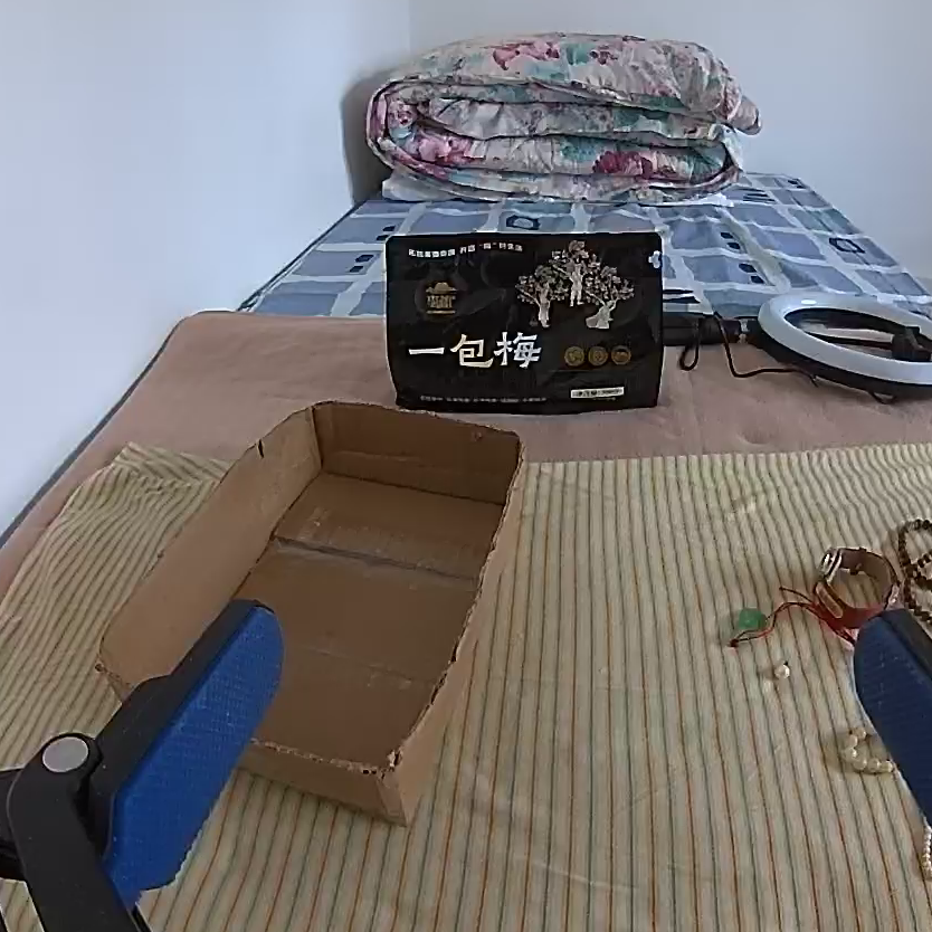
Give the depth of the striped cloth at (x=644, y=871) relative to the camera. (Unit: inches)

10.3 inches.

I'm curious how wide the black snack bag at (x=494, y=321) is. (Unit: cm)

15.4 centimetres.

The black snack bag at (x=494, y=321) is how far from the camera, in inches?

22.9 inches.

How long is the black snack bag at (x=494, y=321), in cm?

23.3 centimetres.

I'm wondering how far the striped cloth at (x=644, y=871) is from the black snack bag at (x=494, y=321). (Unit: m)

0.440 metres.

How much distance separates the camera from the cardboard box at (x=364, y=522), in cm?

45.4 centimetres.

